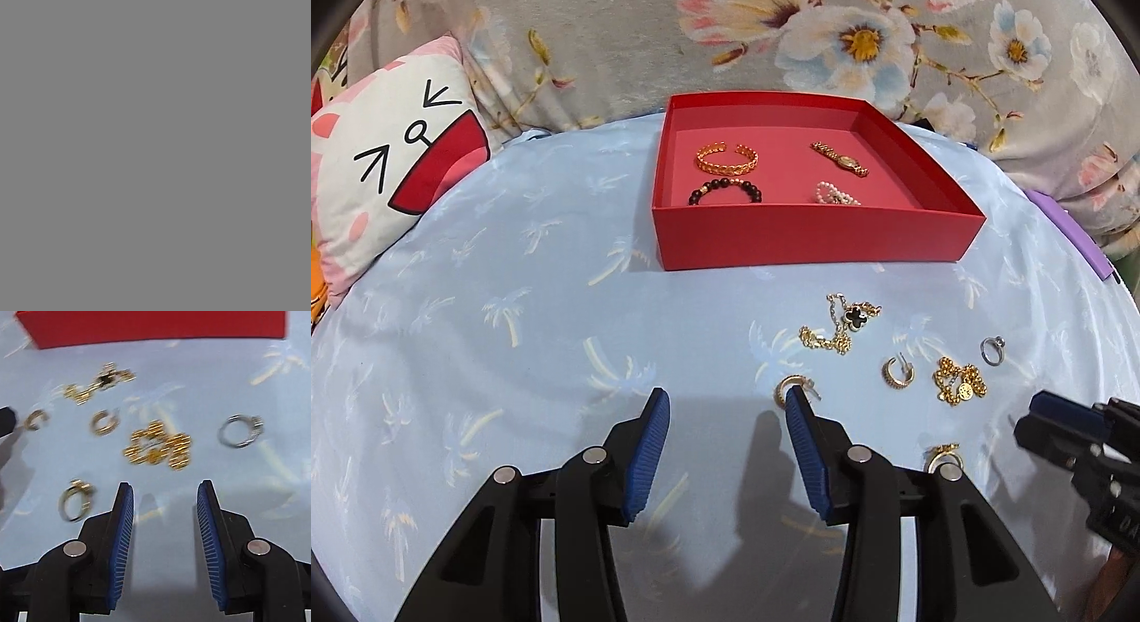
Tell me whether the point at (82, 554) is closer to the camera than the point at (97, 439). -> yep
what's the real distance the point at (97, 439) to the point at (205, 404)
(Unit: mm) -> 72 millimetres
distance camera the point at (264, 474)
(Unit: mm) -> 146 millimetres
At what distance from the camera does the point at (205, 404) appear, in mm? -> 180 millimetres
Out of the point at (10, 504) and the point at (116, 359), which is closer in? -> the point at (10, 504)
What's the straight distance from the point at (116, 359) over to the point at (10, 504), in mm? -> 139 millimetres
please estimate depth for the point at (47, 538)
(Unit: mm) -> 157 millimetres
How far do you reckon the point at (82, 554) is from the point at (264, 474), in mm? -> 103 millimetres
